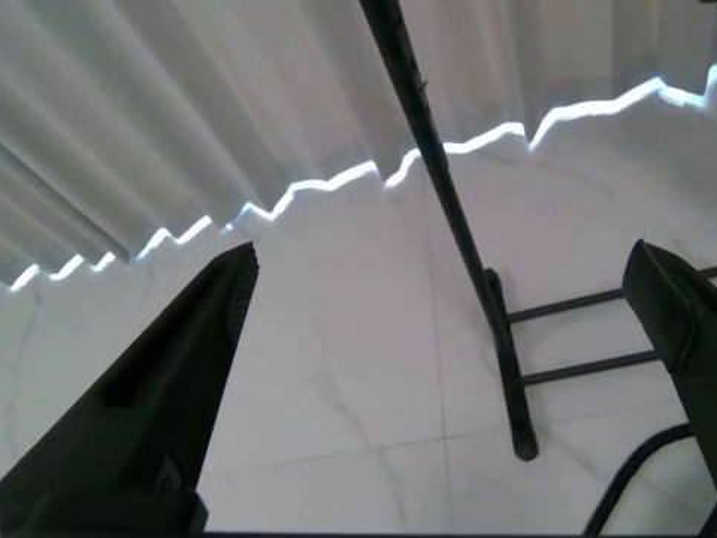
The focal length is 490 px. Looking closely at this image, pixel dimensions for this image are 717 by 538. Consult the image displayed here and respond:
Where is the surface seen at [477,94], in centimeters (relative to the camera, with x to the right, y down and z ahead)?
(31.7, -46.0, 125.6)

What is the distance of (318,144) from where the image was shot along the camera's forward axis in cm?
140.3

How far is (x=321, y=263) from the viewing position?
131.7cm

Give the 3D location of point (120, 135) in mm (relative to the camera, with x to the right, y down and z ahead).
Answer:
(-633, -358, 1353)

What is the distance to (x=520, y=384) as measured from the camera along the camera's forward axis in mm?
873

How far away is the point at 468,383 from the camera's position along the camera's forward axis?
94.3 centimetres

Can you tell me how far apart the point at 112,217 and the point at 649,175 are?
1540 millimetres

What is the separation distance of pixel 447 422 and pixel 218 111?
3.200 ft

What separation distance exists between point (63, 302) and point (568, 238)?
5.255 ft

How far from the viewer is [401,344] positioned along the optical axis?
1065 mm

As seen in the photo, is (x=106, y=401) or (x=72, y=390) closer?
(x=106, y=401)

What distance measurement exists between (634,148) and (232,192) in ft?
3.671

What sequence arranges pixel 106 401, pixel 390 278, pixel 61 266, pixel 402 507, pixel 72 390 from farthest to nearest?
1. pixel 61 266
2. pixel 72 390
3. pixel 390 278
4. pixel 402 507
5. pixel 106 401

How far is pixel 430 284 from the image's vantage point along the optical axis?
3.706 feet

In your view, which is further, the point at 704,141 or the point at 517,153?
the point at 517,153

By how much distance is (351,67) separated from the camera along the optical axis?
1202 mm

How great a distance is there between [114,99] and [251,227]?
487 mm

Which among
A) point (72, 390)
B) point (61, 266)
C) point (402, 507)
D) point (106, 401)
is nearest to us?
point (106, 401)

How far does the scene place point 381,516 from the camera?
86.0 centimetres

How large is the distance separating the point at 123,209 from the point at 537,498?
142.6 centimetres

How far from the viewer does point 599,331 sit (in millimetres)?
898

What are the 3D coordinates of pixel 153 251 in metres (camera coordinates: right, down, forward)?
(-0.670, -0.056, 1.659)

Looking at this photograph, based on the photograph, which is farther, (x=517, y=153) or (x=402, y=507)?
(x=517, y=153)
